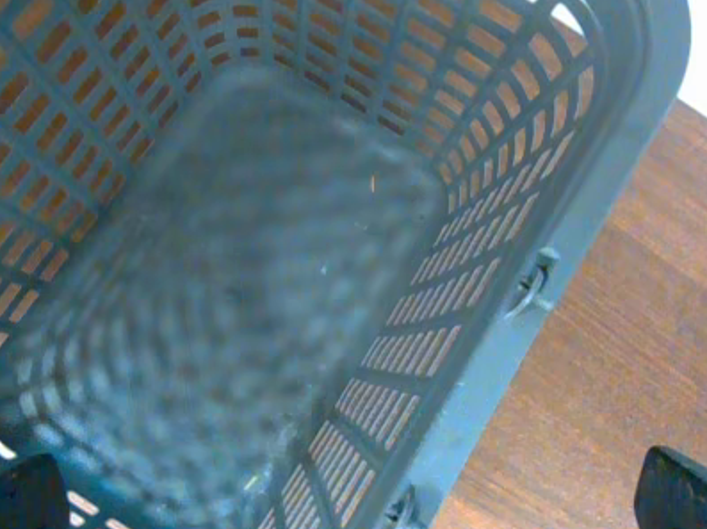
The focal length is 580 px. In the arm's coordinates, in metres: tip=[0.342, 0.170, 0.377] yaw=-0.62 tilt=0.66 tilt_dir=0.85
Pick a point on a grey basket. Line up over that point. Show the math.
Grey basket: at (198, 200)
Spot straight below the gripper: (316, 415)
Gap right in the picture ≈ -0.102 m
Gap up in the picture ≈ 0.172 m
Picture right, in the arm's axes = (cos(yaw), sin(yaw)) = (cos(-0.62), sin(-0.62)) = (0.814, -0.581)
Picture up, in the arm's axes = (-sin(yaw), cos(yaw)) = (0.581, 0.814)
Move = gap right · picture right + gap up · picture up = -0.102 · (0.814, -0.581) + 0.172 · (0.581, 0.814) = (0.017, 0.199) m
Target = tip + move = (0.342, 0.170) + (0.017, 0.199) = (0.359, 0.369) m
Length of the move = √(0.017² + 0.199²) = 0.200 m
Lined up before moving (within 0.02 m)? 0.200 ≥ 0.02, so no
